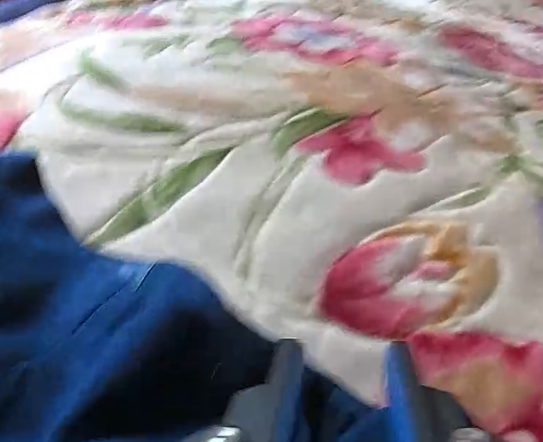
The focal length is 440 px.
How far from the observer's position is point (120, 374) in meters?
0.15

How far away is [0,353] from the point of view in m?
0.15

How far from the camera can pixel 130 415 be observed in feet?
0.50

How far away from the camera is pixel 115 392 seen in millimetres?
151

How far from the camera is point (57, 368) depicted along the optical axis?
15.9 cm

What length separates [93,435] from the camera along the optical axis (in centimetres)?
14.5

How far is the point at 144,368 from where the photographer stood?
155mm

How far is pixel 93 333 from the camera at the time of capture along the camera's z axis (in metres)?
0.17

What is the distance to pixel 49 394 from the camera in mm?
152
